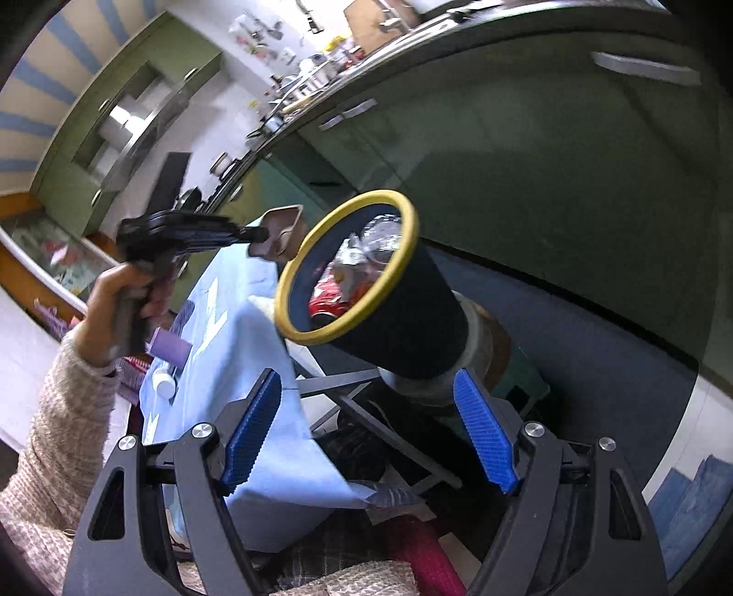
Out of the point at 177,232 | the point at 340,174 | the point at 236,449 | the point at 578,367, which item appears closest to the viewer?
the point at 236,449

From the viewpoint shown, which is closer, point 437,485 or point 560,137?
point 560,137

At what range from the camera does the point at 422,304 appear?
34.2cm

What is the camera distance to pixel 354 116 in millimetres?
613

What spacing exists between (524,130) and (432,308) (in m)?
0.326

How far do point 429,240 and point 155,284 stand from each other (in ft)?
3.825

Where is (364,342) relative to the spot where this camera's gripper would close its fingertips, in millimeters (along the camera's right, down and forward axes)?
(0, 13, 220)

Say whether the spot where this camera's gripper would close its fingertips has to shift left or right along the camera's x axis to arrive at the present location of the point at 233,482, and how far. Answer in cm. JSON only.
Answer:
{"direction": "left", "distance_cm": 3.8}

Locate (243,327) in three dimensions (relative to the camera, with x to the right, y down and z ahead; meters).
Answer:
(-0.151, 0.031, 0.332)

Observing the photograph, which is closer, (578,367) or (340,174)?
(578,367)

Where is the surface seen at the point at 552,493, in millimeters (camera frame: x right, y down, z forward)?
(47, 47, 46)

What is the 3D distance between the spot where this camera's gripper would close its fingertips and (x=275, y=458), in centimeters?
13.2

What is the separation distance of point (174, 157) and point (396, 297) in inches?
11.10

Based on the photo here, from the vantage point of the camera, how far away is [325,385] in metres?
0.555

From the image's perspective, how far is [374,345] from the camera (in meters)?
0.357

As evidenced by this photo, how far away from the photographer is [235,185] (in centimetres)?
166.9

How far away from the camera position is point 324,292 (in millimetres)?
402

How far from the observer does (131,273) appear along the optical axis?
0.199m

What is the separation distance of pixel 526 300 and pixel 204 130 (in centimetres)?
253.1

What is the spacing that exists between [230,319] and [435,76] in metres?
0.503

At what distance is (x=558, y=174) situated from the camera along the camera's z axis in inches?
14.05

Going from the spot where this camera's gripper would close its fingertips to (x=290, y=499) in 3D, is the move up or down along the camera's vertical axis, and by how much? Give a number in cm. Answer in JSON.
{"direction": "down", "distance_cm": 12.0}

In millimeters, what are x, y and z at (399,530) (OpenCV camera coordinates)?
(53, 339, 316)

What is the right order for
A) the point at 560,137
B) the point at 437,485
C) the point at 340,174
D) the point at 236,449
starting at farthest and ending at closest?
the point at 340,174 → the point at 437,485 → the point at 560,137 → the point at 236,449

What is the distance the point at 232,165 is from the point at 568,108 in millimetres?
2137

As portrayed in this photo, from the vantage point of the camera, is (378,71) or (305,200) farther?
(305,200)

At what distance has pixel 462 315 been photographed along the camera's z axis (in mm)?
437
